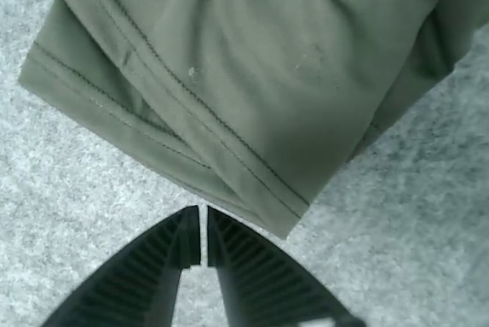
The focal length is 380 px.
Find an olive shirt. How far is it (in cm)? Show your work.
Location: (249, 57)
Edges: (31, 91), (426, 91)
Size in pixels = 426 - 31 = 395 px
Real size ~ 16.4 cm
Depth = focal length * real size / size in pixels = 380 * 16.4 / 395 = 15.8 cm
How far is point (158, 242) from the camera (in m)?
0.116
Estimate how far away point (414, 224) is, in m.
0.166
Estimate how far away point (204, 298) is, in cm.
18.6
